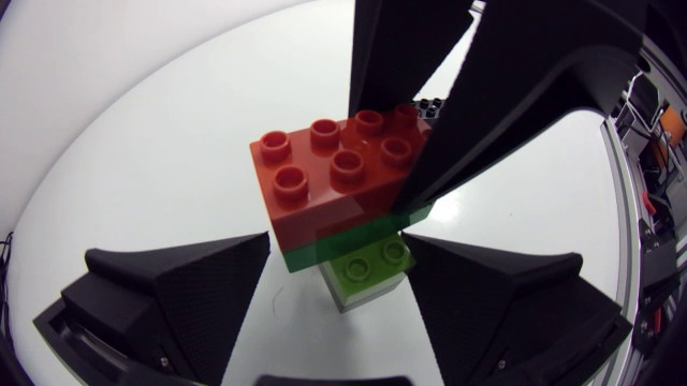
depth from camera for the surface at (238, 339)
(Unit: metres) 0.128 metres
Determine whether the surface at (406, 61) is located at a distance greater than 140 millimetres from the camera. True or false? False
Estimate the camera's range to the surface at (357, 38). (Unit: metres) 0.074 metres
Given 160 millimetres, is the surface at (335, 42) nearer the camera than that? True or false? False
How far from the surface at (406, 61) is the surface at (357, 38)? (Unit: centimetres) 2.0 centimetres
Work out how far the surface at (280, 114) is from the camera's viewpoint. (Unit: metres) 0.265 metres
